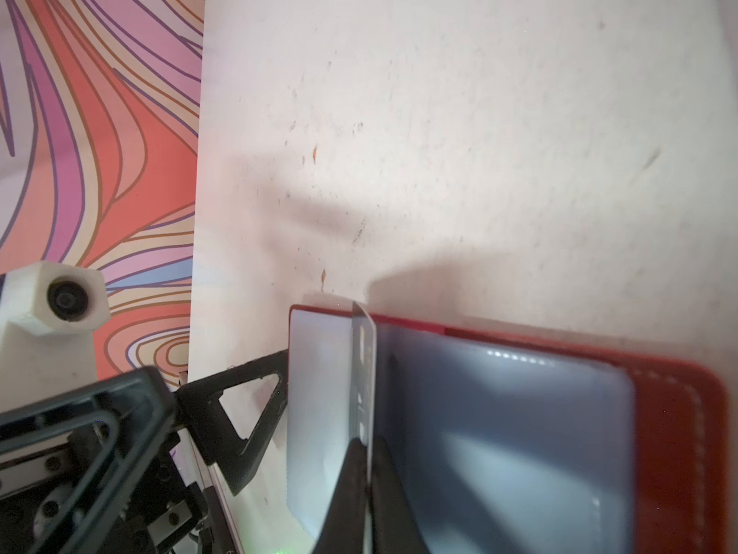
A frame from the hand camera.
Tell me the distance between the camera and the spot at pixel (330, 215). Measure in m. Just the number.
0.152
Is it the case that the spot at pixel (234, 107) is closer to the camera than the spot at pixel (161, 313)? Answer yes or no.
yes
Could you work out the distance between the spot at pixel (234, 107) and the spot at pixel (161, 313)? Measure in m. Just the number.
0.317
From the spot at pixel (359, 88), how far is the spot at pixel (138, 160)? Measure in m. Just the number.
0.397
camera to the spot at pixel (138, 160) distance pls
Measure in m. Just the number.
0.394
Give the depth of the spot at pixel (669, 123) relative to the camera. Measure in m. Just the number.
0.061
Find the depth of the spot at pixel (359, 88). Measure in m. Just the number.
0.135
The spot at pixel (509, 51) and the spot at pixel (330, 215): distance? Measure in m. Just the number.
0.093
